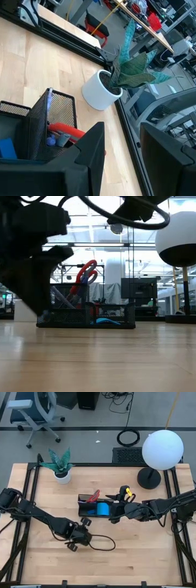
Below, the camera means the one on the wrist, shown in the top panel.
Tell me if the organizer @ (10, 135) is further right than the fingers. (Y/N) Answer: N
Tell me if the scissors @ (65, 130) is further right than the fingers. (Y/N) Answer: N
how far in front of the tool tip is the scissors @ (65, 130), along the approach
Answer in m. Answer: Something like 0.095 m.
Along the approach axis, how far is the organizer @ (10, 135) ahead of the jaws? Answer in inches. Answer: Estimated 6.4 in.
